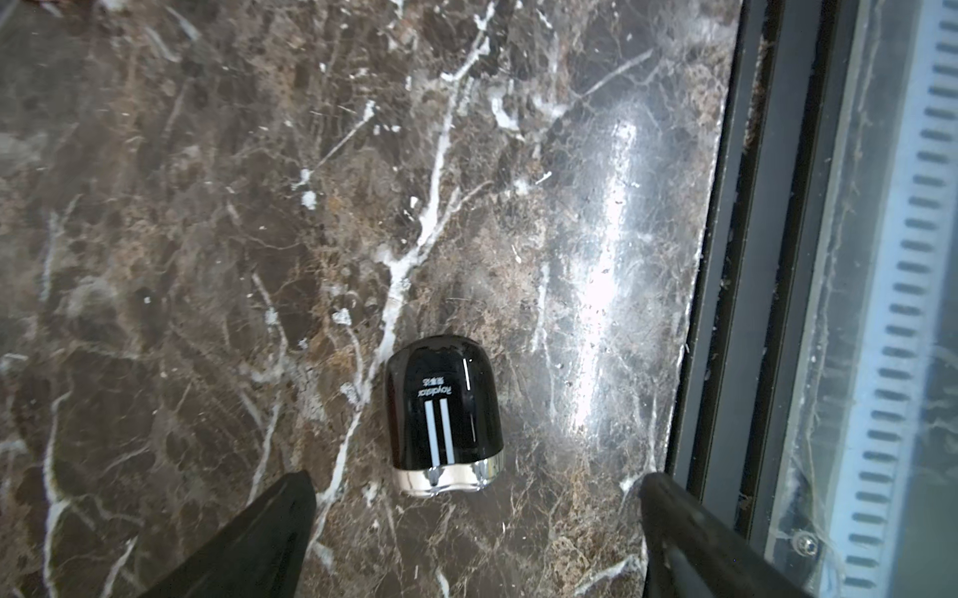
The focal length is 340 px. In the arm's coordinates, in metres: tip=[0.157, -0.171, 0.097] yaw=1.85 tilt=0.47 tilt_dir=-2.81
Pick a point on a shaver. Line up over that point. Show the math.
Shaver: at (440, 384)
Going straight down, the gripper lands at: (479, 412)
Gap right in the image ≈ -0.017 m
Gap up in the image ≈ 0.012 m
Image right, in the arm's axes = (cos(yaw), sin(yaw)) = (cos(1.85), sin(1.85)) = (-0.276, 0.961)
Image up, in the arm's axes = (-sin(yaw), cos(yaw)) = (-0.961, -0.276)
Move = gap right × image right + gap up × image up = -0.017 × (-0.276, 0.961) + 0.012 × (-0.961, -0.276) = (-0.007, -0.020) m
Goal = tip + move = (0.157, -0.171) + (-0.007, -0.020) = (0.150, -0.191) m
Distance to move = √((-0.007)² + (-0.020)²) = 0.021 m
Lined up to begin with (within 0.02 m)? 0.021 ≥ 0.02, so no
